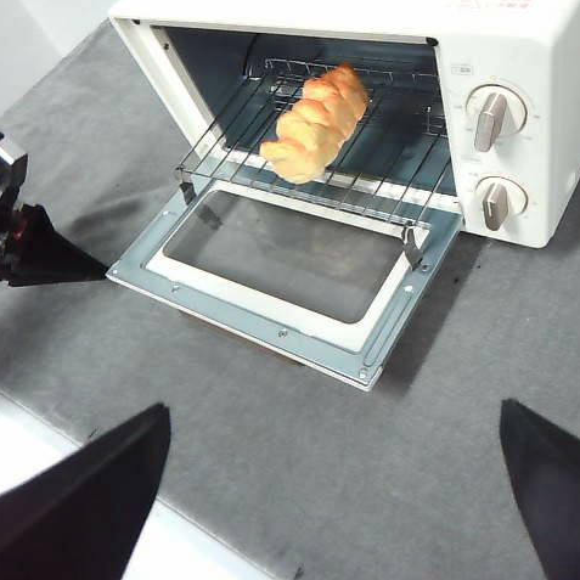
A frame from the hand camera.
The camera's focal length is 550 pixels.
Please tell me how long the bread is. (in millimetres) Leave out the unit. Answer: 107
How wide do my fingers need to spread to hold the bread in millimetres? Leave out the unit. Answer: 50
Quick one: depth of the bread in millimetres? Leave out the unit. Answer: 426
